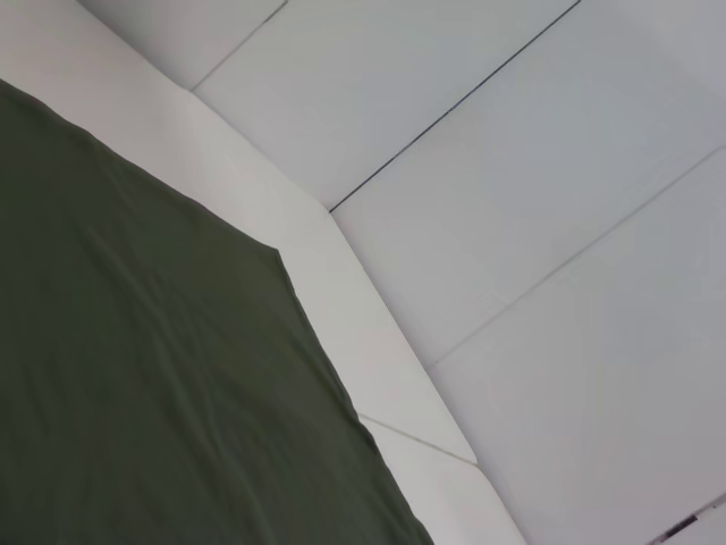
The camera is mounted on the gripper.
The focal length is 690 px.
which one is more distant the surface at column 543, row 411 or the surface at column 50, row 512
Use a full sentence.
Of the surface at column 543, row 411 and the surface at column 50, row 512, the camera is farther from the surface at column 543, row 411.

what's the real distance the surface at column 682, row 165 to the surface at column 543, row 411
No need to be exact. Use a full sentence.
Between the surface at column 682, row 165 and the surface at column 543, row 411, the distance is 0.42m.

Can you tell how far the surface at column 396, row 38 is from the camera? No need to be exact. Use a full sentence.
The surface at column 396, row 38 appears at a camera distance of 1.11m.

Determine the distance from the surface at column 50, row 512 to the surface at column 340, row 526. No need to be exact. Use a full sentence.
The Euclidean distance from the surface at column 50, row 512 to the surface at column 340, row 526 measures 0.26m.

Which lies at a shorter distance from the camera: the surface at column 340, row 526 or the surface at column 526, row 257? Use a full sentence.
Looking at the surface at column 340, row 526 and the surface at column 526, row 257, what sits nearer the lens is the surface at column 340, row 526.

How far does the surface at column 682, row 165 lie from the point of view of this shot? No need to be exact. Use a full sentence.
The z-distance from the camera to the surface at column 682, row 165 is 1.04m.

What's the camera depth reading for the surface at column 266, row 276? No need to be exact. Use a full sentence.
The estimated depth of the surface at column 266, row 276 from the camera is 0.74m.

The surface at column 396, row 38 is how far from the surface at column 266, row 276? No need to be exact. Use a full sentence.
distance from the surface at column 266, row 276 to the surface at column 396, row 38 is roughly 0.56m

